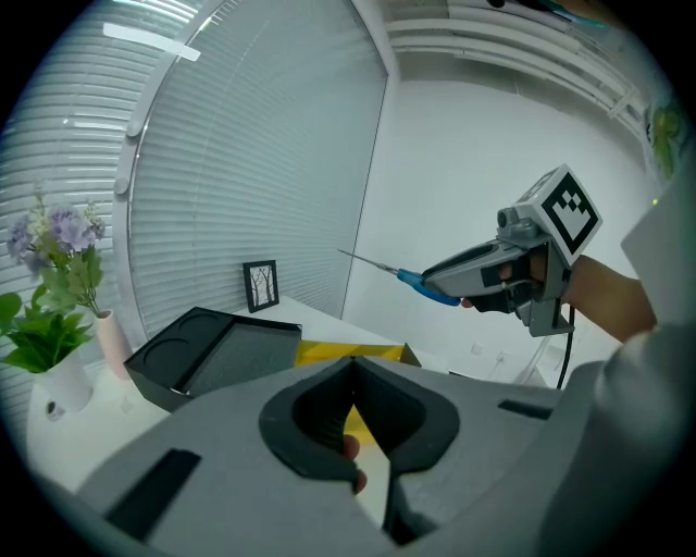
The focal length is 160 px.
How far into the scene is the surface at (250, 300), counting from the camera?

45.6cm from the camera.

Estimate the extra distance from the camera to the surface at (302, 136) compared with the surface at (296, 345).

The surface at (302, 136) is 19.6cm farther back.

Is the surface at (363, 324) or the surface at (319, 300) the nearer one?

Pretty sure it's the surface at (319, 300).

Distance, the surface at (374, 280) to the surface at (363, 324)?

It's about 35.6cm.

